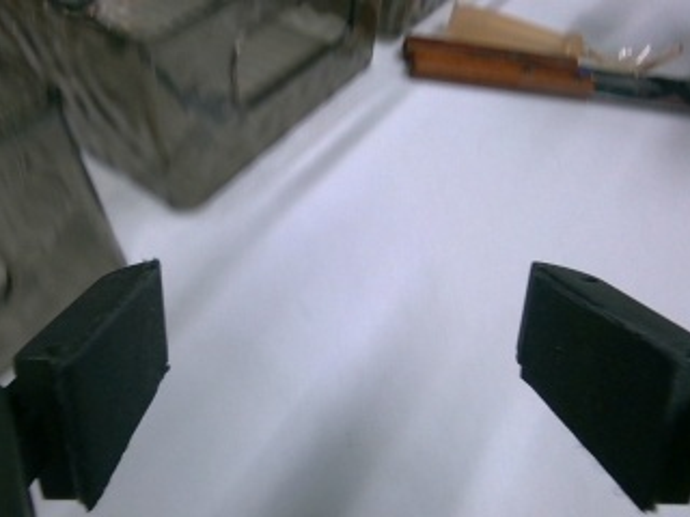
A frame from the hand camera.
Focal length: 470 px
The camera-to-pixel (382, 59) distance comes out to 27.5 centimetres.
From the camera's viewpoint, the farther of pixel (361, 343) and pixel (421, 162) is pixel (421, 162).
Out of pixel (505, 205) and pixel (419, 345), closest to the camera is pixel (419, 345).
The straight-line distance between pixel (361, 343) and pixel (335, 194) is 7.2 centimetres.
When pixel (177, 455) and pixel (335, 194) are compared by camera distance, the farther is pixel (335, 194).
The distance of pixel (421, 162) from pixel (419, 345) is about 9.6 centimetres.
